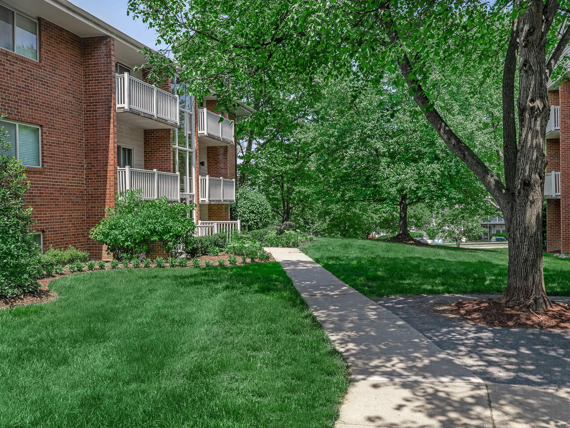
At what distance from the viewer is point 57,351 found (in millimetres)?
5208

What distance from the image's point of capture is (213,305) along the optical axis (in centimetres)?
761

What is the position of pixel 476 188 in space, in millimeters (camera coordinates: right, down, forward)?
(9919, -1296, 23069)

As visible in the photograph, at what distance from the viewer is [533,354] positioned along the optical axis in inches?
209

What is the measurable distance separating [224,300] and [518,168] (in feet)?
17.9

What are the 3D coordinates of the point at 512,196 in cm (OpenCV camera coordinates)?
(376, -28, 733)

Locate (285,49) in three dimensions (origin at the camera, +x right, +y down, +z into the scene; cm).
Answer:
(1, -346, 937)

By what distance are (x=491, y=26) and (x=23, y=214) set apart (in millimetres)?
10743

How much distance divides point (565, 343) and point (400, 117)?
17429mm

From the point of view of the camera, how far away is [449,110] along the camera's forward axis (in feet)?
74.4

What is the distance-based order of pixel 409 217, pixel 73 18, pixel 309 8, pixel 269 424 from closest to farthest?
pixel 269 424 < pixel 309 8 < pixel 73 18 < pixel 409 217

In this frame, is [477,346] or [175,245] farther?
[175,245]

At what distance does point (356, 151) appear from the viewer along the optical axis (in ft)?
74.4

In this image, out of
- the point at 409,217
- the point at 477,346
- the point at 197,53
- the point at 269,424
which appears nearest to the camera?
the point at 269,424

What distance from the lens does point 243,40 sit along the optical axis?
12568 millimetres

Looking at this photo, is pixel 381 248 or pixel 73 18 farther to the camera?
pixel 381 248

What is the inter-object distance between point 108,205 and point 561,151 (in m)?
19.9

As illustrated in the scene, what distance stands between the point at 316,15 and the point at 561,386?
5835 mm

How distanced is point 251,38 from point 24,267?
21.1ft

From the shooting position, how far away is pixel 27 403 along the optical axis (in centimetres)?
386

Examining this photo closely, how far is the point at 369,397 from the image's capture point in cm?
412

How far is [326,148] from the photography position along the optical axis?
24462 millimetres

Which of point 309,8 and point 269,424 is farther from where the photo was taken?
point 309,8
